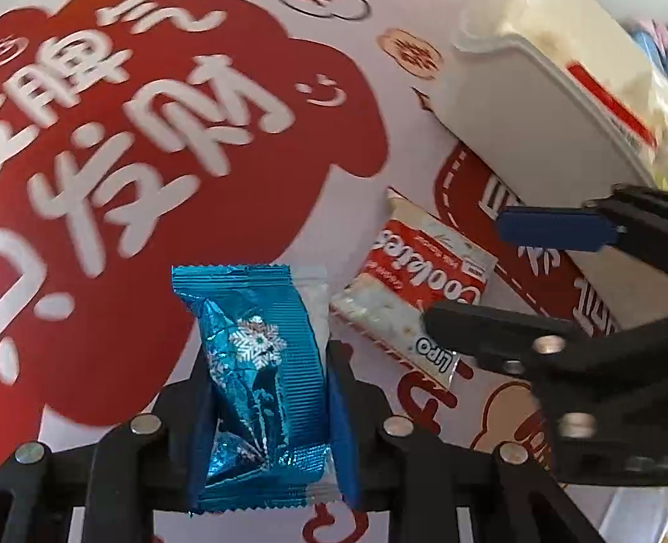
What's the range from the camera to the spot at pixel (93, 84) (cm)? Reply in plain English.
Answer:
The estimated depth of the spot at pixel (93, 84) from the camera is 17.0 centimetres.
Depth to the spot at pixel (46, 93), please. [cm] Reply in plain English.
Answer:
Looking through the camera, the spot at pixel (46, 93) is about 16.0 centimetres away.
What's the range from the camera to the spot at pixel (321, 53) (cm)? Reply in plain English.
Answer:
The camera sees the spot at pixel (321, 53) at a depth of 22.0 centimetres.
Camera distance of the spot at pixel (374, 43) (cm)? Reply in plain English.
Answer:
The image puts the spot at pixel (374, 43) at a depth of 23.8 centimetres.
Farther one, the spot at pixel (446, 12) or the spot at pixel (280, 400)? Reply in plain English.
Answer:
In this photo, of the spot at pixel (446, 12) and the spot at pixel (280, 400), the more distant one is the spot at pixel (446, 12).
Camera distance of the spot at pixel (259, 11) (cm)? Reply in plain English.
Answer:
The spot at pixel (259, 11) lies at roughly 22.2 centimetres from the camera.
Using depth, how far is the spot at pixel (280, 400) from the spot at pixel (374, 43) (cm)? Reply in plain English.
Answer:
Going straight from the spot at pixel (280, 400) to the spot at pixel (374, 43) covers 24.4 centimetres.
